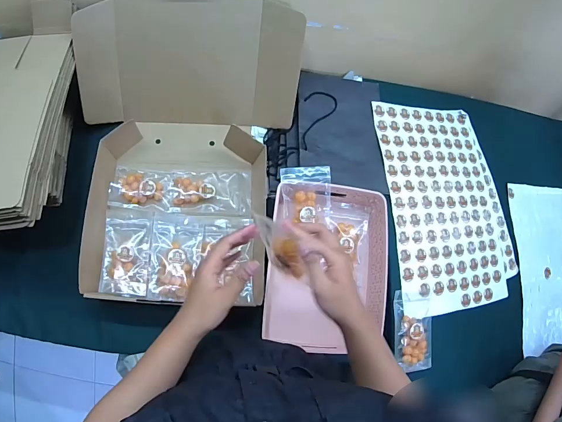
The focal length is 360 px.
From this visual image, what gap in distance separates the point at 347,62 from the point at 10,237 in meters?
0.865

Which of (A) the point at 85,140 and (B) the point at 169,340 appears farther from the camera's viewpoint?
(A) the point at 85,140

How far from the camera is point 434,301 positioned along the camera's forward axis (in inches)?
27.93

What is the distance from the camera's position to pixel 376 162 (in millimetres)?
775

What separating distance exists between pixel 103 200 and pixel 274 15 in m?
0.503

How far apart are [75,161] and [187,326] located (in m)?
0.517

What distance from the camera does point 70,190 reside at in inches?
26.60

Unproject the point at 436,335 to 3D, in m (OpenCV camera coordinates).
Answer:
(0.338, 0.269, 0.682)

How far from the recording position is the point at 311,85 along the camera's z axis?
819mm

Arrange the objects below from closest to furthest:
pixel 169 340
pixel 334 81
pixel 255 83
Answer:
1. pixel 169 340
2. pixel 255 83
3. pixel 334 81

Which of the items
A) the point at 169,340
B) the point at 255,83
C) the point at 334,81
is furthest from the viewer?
the point at 334,81

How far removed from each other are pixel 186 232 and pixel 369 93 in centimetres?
55.0

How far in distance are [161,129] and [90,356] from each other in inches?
40.93

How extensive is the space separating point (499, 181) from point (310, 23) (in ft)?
2.169

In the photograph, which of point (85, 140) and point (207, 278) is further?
point (85, 140)

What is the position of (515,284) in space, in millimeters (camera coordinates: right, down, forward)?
(606, 198, 760)

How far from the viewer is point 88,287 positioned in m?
0.568

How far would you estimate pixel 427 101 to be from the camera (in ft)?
2.864

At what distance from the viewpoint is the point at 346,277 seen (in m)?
0.423

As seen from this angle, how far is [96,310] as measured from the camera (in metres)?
0.598

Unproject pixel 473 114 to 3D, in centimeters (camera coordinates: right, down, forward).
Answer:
(56.1, -26.1, 88.8)

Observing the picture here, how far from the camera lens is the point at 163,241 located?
0.654 meters

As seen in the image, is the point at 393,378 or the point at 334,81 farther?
the point at 334,81
